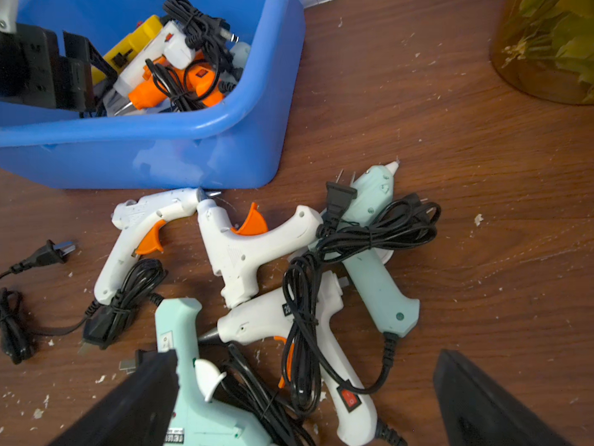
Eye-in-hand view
Query: Which way is the mint green glue gun at <181, 326> from the fingertips, left or right, and how far?
Result: 9.7 cm left
Query: What forward distance along the gripper's axis separates the fingertips from the mint green glue gun at <181, 326>?
Result: 10.0 cm
